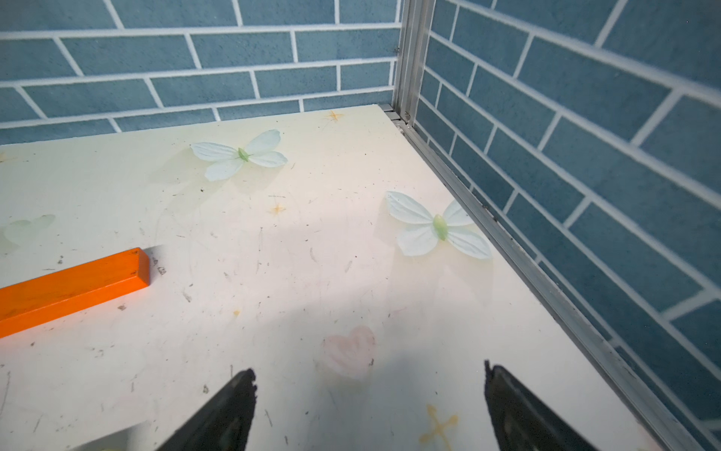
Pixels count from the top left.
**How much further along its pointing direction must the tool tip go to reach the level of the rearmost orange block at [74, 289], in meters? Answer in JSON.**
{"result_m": 0.074}

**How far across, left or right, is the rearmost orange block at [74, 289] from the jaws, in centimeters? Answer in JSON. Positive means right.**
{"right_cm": -19.8}

